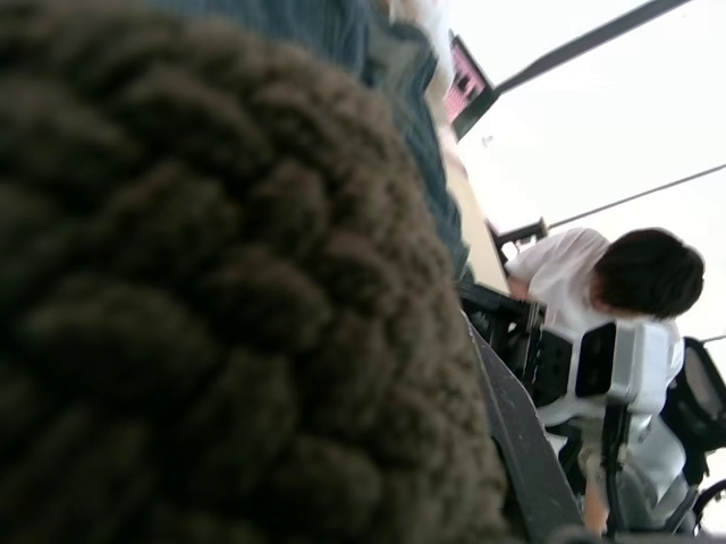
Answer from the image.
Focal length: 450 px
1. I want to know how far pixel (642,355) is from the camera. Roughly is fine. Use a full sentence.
From where the picture was taken, pixel (642,355) is about 226 millimeters away.
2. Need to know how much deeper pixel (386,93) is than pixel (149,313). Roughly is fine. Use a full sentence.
The range offset of pixel (386,93) beyond pixel (149,313) is 385 millimeters.
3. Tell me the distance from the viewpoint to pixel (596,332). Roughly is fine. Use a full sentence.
Pixel (596,332) sits 247 millimeters from the camera.
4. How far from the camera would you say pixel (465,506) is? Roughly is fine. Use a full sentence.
The distance from the camera to pixel (465,506) is 63 millimeters.
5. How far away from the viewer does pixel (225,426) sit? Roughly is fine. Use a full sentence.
The picture puts pixel (225,426) at a depth of 49 millimeters.
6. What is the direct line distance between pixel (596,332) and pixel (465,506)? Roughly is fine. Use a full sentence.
The straight-line distance between pixel (596,332) and pixel (465,506) is 218 millimeters.
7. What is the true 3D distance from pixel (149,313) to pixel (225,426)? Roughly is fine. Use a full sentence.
Pixel (149,313) and pixel (225,426) sit about 15 millimeters from each other.
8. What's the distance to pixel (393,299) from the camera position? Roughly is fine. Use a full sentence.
The distance between the lens and pixel (393,299) is 64 millimeters.
